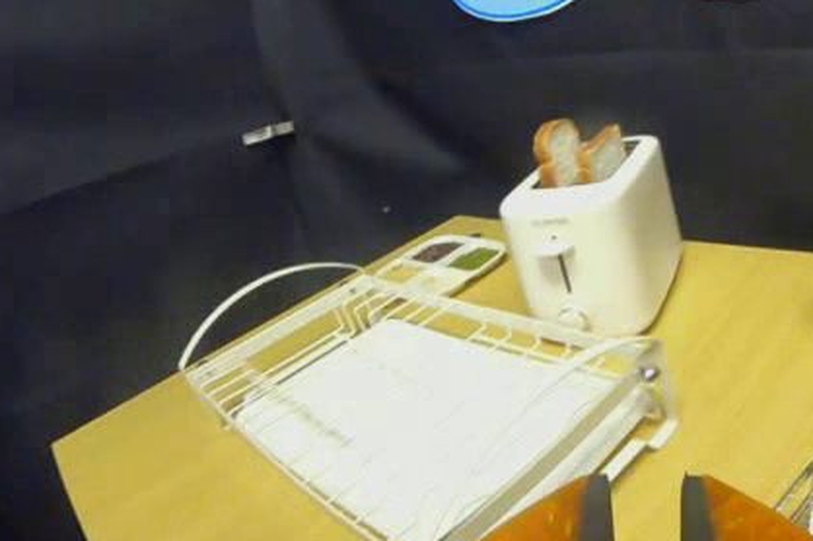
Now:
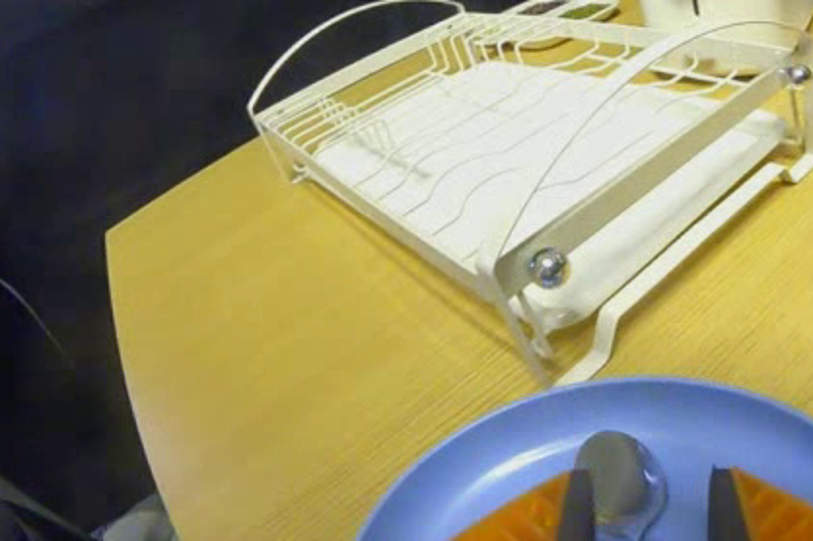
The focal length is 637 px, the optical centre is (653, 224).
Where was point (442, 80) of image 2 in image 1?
[349, 341]
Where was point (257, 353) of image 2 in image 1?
out of view
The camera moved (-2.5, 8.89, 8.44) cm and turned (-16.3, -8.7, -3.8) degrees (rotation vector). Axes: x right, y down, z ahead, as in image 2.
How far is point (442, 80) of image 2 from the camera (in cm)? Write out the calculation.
In image 1: (349, 341)
Lens distortion: too large to triangulate
Depth ≈ 61.9 cm
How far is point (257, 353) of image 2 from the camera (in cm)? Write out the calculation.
In image 1: out of view, so can't triangulate
Depth ≈ 32.8 cm
